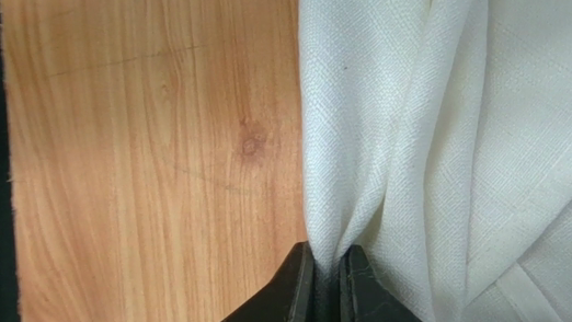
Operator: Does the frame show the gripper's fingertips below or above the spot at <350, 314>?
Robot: above
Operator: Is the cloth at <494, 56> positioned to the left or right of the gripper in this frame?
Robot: right
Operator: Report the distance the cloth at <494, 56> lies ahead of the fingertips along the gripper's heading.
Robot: approximately 3.8 cm
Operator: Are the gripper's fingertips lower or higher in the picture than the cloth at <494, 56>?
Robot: lower
